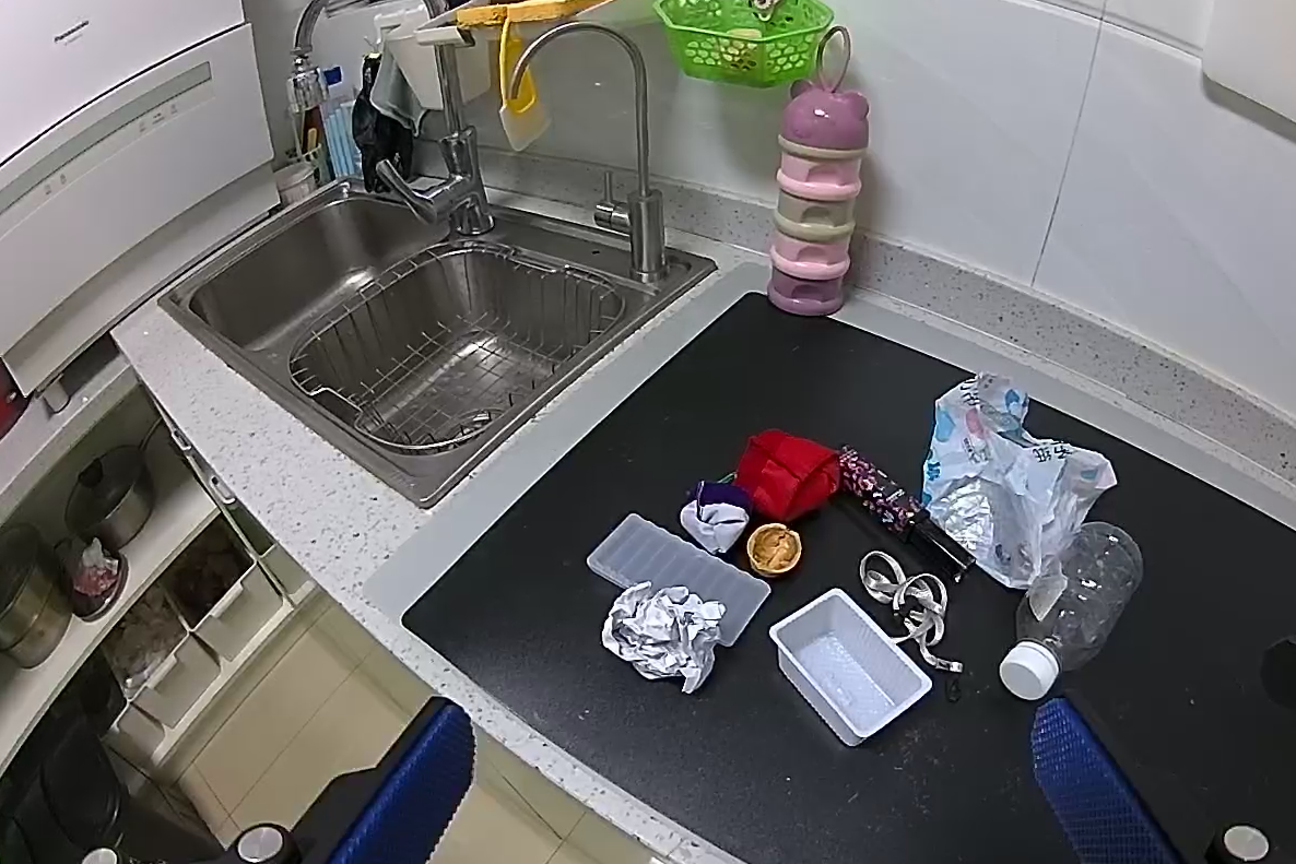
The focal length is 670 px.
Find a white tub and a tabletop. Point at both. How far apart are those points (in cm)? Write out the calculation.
White tub: at (851, 665), depth ≈ 38.7 cm
Tabletop: at (290, 452), depth ≈ 48.5 cm
Difference across the image ≈ 48.0 cm
Depth difference = 48.5 − 38.7 = 9.8 cm
Straight-line distance = √(difference across the image² + depth difference²) = √(48.0² + 9.8²) = 49.0 cm
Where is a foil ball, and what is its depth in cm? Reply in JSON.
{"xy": [662, 630], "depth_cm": 34.8}
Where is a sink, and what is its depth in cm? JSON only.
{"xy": [432, 331], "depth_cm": 75.5}
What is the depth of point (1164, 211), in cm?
44.8
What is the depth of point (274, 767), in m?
1.060
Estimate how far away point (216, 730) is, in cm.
108.2
